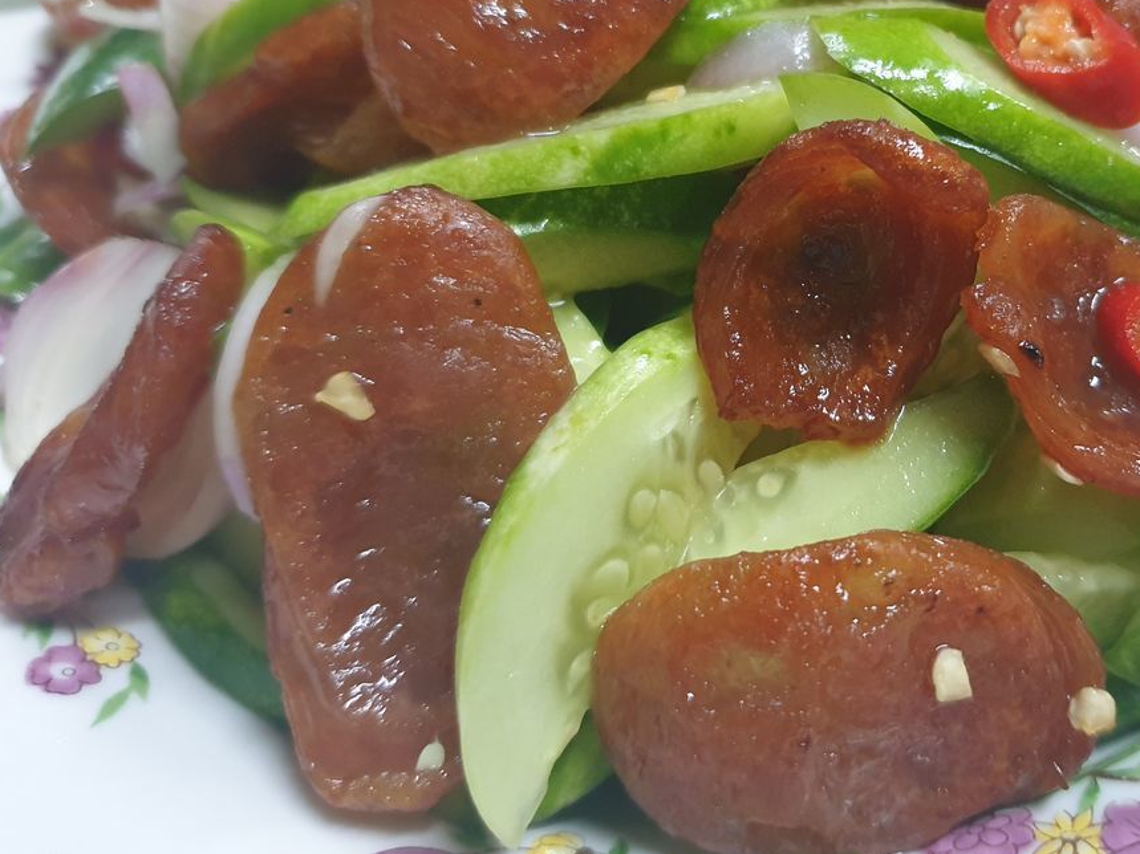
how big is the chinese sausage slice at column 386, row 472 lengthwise 2.0 inches or so.
